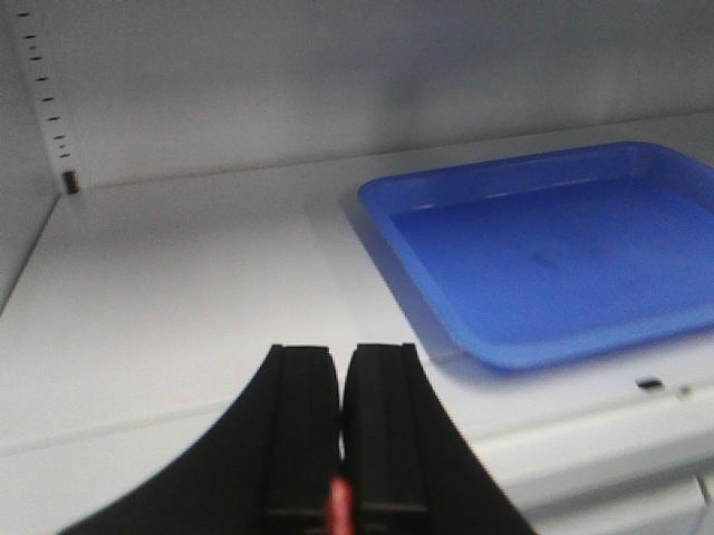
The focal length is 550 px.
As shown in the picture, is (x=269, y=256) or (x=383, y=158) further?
(x=383, y=158)

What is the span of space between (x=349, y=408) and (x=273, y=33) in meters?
0.547

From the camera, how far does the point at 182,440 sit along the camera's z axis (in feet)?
0.999

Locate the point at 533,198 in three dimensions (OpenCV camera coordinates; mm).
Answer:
(183, -45, 530)

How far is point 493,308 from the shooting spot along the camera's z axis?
38.4cm

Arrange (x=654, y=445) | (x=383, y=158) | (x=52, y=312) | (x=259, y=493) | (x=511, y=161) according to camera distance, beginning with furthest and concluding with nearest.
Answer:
(x=383, y=158) → (x=511, y=161) → (x=52, y=312) → (x=654, y=445) → (x=259, y=493)

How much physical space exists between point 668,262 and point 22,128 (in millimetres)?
575

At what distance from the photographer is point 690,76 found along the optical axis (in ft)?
2.350

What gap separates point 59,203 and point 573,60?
2.008 feet

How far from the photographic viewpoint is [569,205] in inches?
20.28

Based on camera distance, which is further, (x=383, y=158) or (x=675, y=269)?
(x=383, y=158)

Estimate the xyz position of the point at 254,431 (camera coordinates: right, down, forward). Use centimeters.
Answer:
(-1.3, 2.8, 8.3)

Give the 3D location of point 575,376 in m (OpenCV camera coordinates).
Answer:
(0.138, 0.078, 0.330)

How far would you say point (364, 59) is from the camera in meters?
0.611

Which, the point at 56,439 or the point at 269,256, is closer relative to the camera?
the point at 56,439

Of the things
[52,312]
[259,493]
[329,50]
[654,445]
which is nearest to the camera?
[259,493]

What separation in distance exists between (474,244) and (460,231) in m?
0.024

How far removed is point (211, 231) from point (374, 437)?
447mm

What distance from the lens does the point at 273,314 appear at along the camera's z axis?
0.396 m

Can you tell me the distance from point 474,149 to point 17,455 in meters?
0.541

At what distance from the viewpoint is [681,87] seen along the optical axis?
72.1 cm

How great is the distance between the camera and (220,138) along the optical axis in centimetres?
61.5

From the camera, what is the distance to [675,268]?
421 mm
